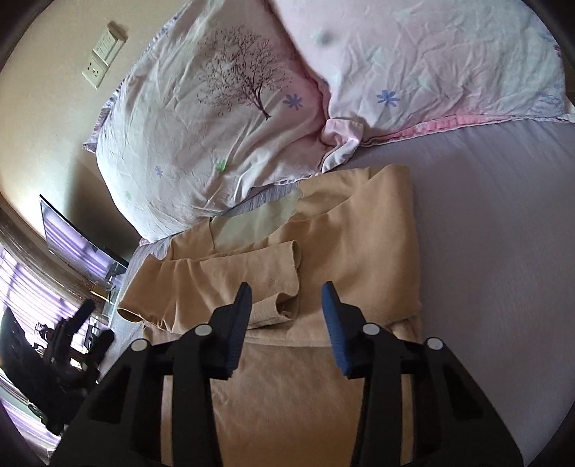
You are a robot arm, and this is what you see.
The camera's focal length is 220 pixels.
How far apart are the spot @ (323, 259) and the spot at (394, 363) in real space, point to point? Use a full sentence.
The straight-line distance between the spot @ (323, 259) and the spot at (394, 363) is 0.149 m.
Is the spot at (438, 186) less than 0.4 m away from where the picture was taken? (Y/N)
Y
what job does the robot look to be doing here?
folding a garment
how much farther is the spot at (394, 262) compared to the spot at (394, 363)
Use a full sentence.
The depth gap between the spot at (394, 363) and the farther spot at (394, 262) is 0.086 m.
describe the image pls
A partly folded tan garment lies on a bed in front of floral-patterned pillows, with black gripper fingers in the foreground.
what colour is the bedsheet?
grey
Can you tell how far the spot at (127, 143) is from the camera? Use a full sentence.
The spot at (127, 143) has a depth from the camera of 0.288 m.
